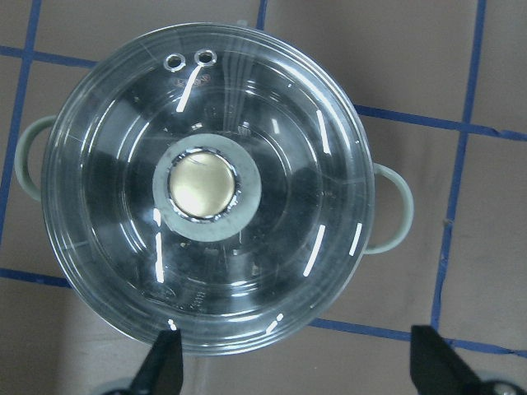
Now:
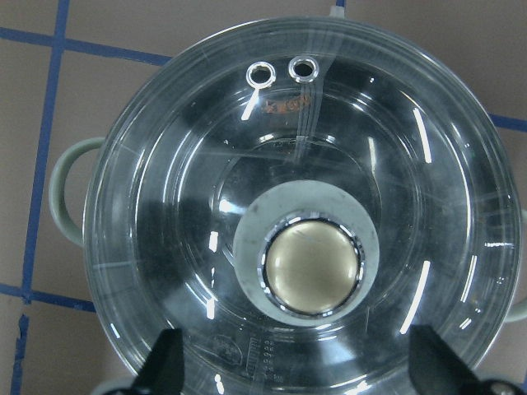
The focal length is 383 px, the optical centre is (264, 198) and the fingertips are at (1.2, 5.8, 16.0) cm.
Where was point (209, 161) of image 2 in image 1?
[152, 144]
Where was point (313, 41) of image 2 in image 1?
[216, 41]
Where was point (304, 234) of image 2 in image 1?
[197, 161]
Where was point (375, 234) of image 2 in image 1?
[257, 172]
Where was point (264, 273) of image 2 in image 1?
[168, 189]
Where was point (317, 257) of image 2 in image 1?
[207, 178]
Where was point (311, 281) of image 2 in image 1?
[201, 193]
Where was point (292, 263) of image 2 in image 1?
[188, 181]
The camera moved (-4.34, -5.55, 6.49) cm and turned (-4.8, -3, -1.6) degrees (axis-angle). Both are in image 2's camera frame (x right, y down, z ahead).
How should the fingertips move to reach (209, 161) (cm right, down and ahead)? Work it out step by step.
Same point in image 1: (152, 144)
Lens distortion: small
Corrected for the turn = (152, 144) rotated by (4.8, 3, 1.6) degrees = (174, 109)
Disparity in y = 109 - 161 = -52 px
Pixels from centre = 109 - 198 = -89 px
Depth = (focal length * move down - pixels from centre * move ahead) / disparity = (383 * (-5.55) - (-89) * 6.49) / (-52) = (-2125.65 - (-577.61)) / (-52) = -1548.04 / (-52) = 29.8 cm
Right of the camera = (x - centre x) * depth / focal length = (209 - 264) * 29.8 / 383 = -4.3 cm
Down from the camera = (y - centre y) * depth / focal length = (161 - 198) * 29.8 / 383 = -2.9 cm
From the fingertips = (right, down, depth) - fingertips = (-4.3, -2.9, 29.8) - (1.2, 5.8, 16.0) = (-5.5, -8.7, 13.8) cm
Would closing now pinch that exact spot? no
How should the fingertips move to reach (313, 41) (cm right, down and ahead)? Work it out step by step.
Same point in image 1: (216, 41)
Lens distortion: small
Corrected for the turn = (216, 41) rotated by (4.8, 3, 1.6) degrees = (240, 2)
Disparity in x = 240 - 313 = -73 px
Pixels from centre = 240 - 264 = -24 px
Depth = (focal length * move right - pixels from centre * move ahead) / disparity = (383 * (-4.34) - (-24) * 6.49) / (-73) = (-1662.22 - (-155.76)) / (-73) = -1506.46 / (-73) = 20.6 cm
Right of the camera = (x - centre x) * depth / focal length = (313 - 264) * 20.6 / 383 = 2.6 cm
Down from the camera = (y - centre y) * depth / focal length = (41 - 198) * 20.6 / 383 = -8.4 cm
From the fingertips = (right, down, depth) - fingertips = (2.6, -8.4, 20.6) - (1.2, 5.8, 16.0) = (1.4, -14.2, 4.6) cm
Would closing now pinch that exact spot? no
